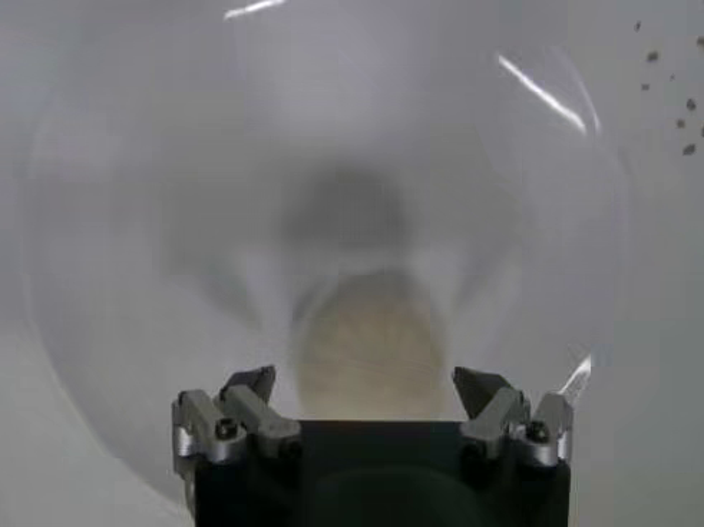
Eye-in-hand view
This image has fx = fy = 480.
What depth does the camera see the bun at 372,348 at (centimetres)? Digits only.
27.5
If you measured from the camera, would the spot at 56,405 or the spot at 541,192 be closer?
spot at 56,405
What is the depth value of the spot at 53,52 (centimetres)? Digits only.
25.4
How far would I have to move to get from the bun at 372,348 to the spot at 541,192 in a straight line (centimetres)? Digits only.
13.8
